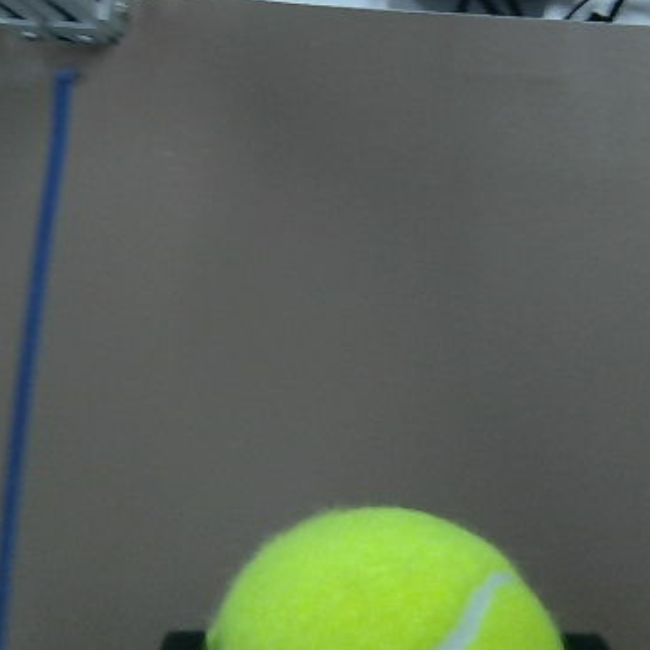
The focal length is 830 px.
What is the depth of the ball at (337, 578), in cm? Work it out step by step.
True size ≈ 4.8 cm
Opposite edges: (235, 578), (521, 578)
Size in the image = 521 - 235 = 286 px
Distance from the camera = focal length · true size / size in the image = 830 · 4.8 / 286 = 13.9 cm
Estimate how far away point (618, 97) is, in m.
0.388
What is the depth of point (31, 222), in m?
0.437
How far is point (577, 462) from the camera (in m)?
0.369
